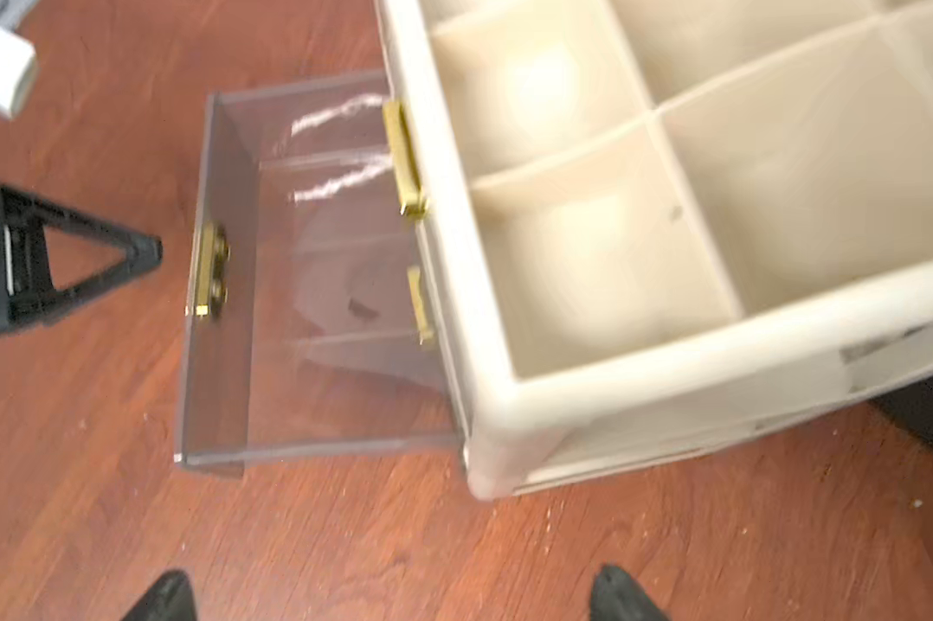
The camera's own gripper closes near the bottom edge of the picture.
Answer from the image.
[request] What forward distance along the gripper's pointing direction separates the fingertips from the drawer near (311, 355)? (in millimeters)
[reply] 278
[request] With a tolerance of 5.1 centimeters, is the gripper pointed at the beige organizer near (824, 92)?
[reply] No.
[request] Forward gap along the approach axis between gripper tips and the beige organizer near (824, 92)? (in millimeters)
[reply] 89
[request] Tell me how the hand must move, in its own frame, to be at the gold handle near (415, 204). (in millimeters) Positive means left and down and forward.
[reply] -2, -33, 89
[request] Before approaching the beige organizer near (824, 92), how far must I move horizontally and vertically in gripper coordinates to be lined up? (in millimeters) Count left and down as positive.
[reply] -105, -61
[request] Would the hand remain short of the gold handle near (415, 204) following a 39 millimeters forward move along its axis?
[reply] Yes.
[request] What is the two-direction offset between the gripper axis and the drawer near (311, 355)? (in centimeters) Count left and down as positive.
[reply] 6.7, 13.9
